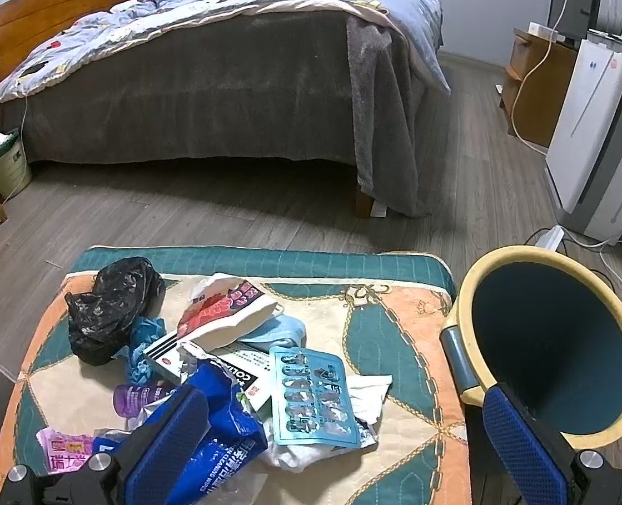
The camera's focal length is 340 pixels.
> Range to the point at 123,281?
Estimated at 35.0 cm.
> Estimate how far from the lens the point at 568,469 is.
Looks like 5.0 cm.
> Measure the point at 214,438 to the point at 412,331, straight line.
Best guess: 21.3 cm.
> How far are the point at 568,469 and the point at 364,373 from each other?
Close to 25.2 cm.
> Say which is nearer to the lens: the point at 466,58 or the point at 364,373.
Closer: the point at 364,373
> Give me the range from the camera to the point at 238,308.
Maybe 31.1 cm.
